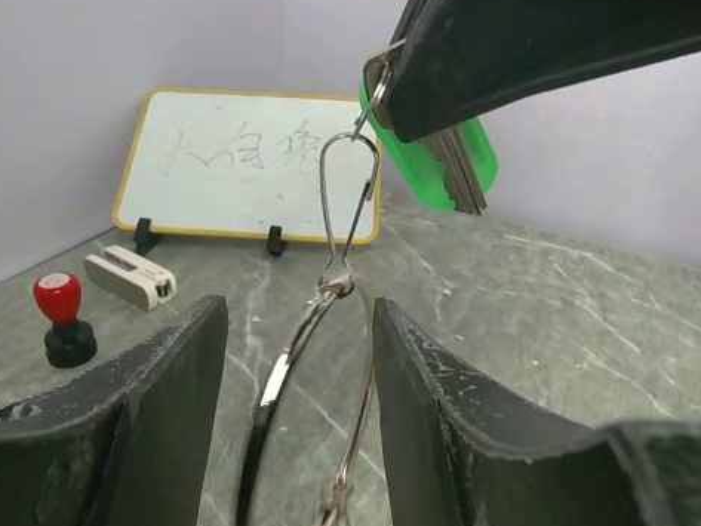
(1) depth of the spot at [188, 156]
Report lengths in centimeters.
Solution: Roughly 67.9 centimeters
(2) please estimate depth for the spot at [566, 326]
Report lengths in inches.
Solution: Roughly 21.7 inches
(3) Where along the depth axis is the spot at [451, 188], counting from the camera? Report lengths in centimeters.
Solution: Roughly 14.4 centimeters
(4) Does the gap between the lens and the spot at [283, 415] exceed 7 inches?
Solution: Yes
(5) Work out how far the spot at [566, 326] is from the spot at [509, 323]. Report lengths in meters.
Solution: Roughly 0.053 meters
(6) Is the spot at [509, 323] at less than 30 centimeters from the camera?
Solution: No
